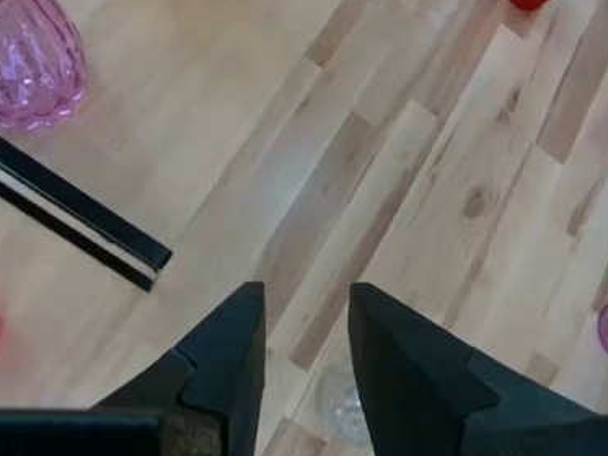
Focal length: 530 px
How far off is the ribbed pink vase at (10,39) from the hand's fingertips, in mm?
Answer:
202 mm.
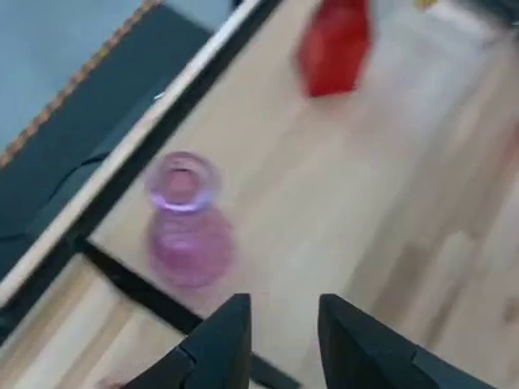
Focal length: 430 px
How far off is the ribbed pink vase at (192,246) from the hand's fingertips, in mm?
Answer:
179 mm.
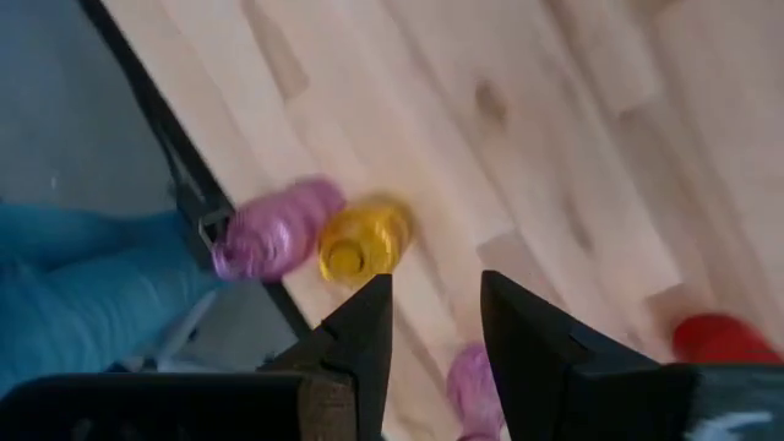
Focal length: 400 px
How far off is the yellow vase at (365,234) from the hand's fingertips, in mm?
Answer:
172 mm.
